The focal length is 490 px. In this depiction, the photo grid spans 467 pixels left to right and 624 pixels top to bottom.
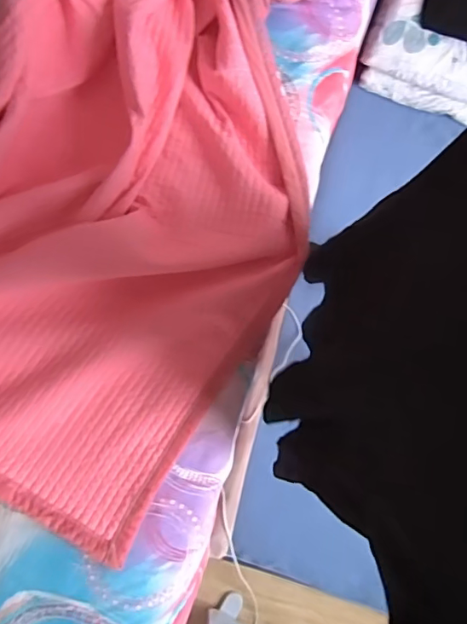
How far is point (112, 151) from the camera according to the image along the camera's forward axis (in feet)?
3.460

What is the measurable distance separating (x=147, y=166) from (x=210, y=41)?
33.1 cm

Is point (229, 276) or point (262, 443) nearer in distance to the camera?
point (229, 276)

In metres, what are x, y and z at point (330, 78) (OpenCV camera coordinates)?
(0.230, -0.564, 1.096)

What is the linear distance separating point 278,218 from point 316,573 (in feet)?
3.383

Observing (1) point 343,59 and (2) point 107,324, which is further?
(1) point 343,59

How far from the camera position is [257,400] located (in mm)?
1478

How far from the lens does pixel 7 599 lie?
957 mm

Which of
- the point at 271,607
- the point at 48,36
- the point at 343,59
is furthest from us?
the point at 271,607

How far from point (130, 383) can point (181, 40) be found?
2.392ft

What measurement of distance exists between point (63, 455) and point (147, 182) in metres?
0.563

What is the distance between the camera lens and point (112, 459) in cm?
96.9

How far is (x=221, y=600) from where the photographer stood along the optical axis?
146.6 centimetres

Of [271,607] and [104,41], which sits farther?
[271,607]

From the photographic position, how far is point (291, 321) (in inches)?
57.57

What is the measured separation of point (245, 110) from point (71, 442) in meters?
0.760

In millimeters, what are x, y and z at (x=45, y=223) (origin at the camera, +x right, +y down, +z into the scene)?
(-371, -178, 935)

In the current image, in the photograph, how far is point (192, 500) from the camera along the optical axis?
1.003 m

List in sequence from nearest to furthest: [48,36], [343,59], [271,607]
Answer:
1. [48,36]
2. [343,59]
3. [271,607]

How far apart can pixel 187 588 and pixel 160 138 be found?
0.895 m

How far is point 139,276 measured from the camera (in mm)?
943

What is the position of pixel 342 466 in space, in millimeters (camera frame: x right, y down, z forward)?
(127, 176, 614)

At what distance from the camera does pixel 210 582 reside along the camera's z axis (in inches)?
57.48
